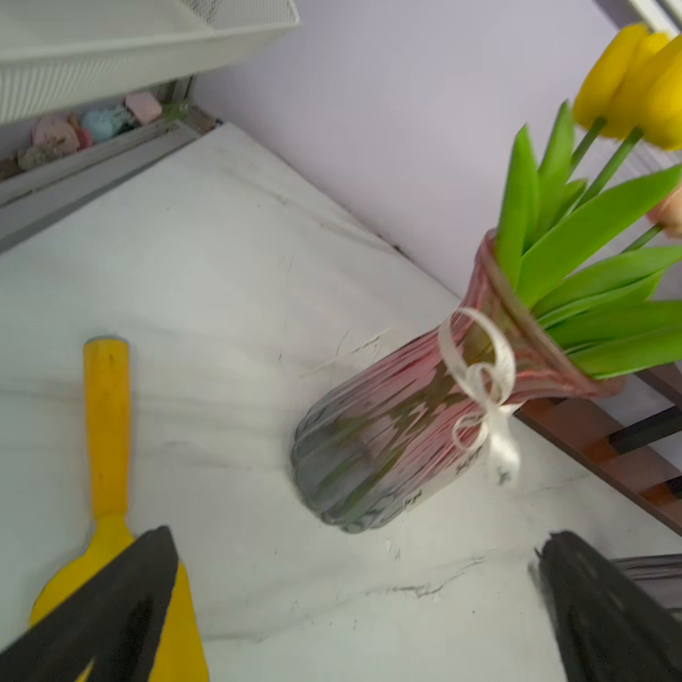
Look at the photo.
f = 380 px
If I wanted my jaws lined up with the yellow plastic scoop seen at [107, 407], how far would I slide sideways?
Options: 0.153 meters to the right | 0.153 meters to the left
0.153 meters to the left
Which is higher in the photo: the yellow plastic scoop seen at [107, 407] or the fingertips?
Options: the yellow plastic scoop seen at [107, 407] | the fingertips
the yellow plastic scoop seen at [107, 407]
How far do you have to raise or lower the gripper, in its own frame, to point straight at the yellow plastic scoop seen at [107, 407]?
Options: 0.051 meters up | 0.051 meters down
0.051 meters down
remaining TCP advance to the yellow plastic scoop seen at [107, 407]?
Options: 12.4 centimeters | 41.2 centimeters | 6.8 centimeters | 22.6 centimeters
12.4 centimeters
